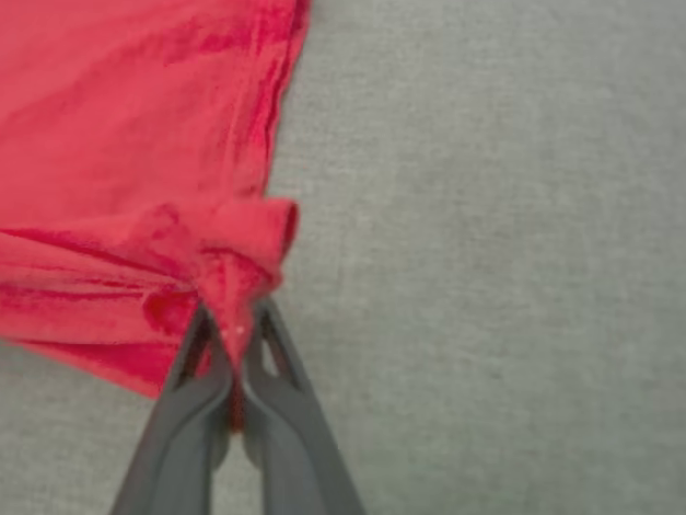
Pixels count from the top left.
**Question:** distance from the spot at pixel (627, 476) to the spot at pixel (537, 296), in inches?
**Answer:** 2.1 in.

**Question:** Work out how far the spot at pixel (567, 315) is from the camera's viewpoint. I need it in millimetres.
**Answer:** 174 mm.

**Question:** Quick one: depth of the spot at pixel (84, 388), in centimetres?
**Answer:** 14.9 cm.

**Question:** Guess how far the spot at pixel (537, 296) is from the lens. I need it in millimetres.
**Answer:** 176 mm.

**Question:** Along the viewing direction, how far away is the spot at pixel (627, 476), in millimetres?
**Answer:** 151 mm.

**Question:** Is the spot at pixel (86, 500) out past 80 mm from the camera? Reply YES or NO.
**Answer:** YES.

